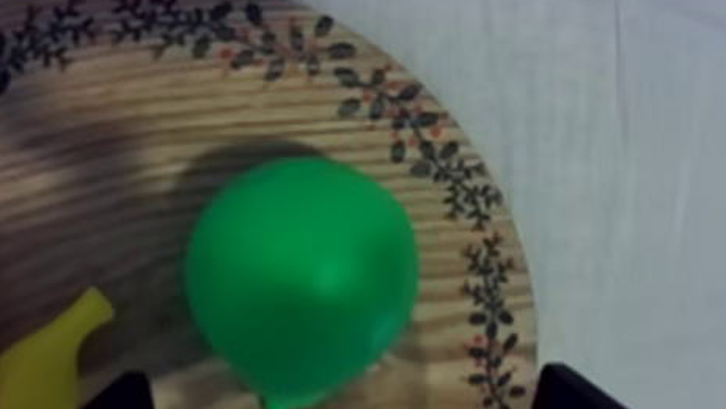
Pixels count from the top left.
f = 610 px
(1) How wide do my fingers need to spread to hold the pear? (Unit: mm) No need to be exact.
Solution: 71
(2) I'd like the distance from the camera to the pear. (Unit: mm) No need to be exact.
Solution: 169
